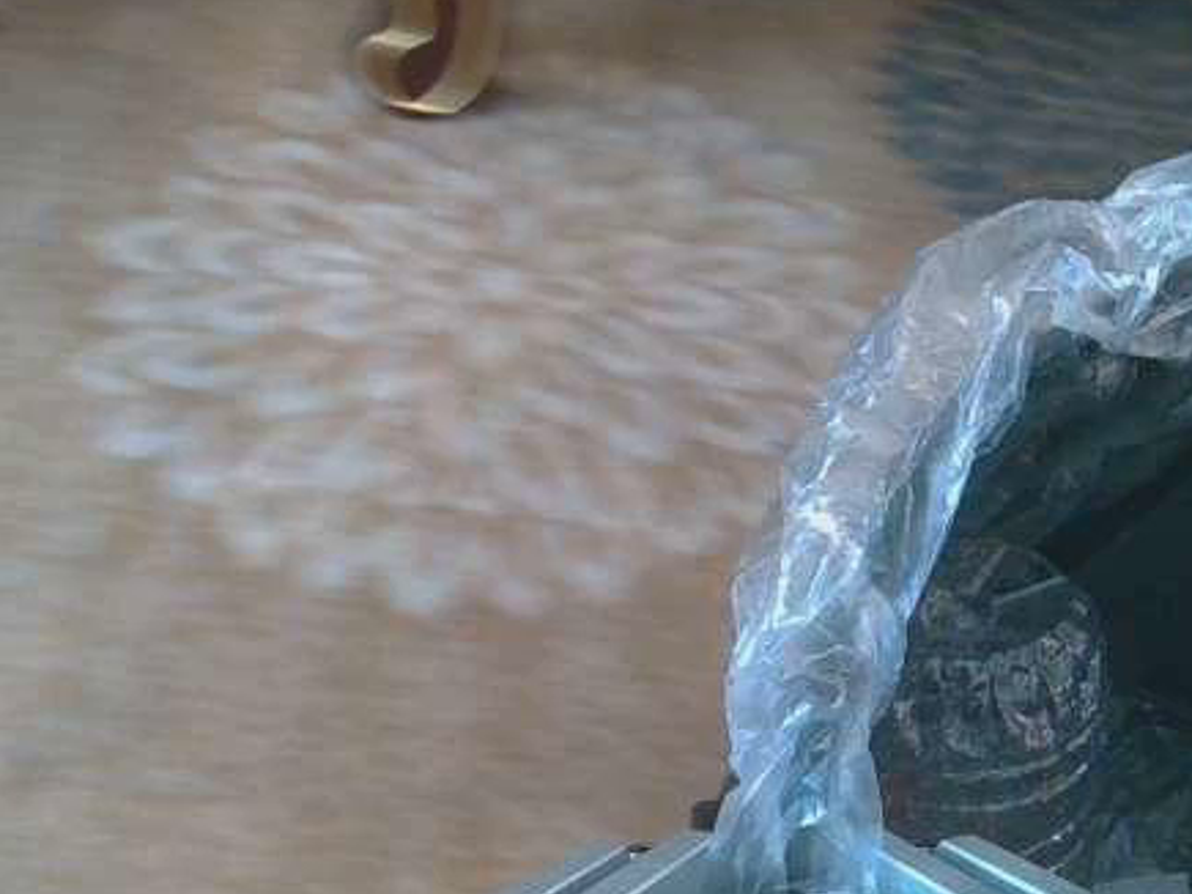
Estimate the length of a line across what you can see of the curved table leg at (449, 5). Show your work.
Real size ≈ 6.7 cm
Edges: (389, 3), (501, 8)
Size in pixels = √((501 − 389)² + (8 − 3)²) = 112 px
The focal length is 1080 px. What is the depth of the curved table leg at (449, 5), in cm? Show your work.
Distance = focal length × real size / size in pixels = 1080 × 6.7 / 112 = 64.6 cm
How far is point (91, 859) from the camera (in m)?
0.449
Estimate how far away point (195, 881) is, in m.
0.449
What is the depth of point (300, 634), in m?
0.512
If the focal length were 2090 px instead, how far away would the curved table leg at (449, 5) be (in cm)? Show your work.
Distance = focal length × real size / size in pixels = 2090 × 6.7 / 112 = 125.0 cm
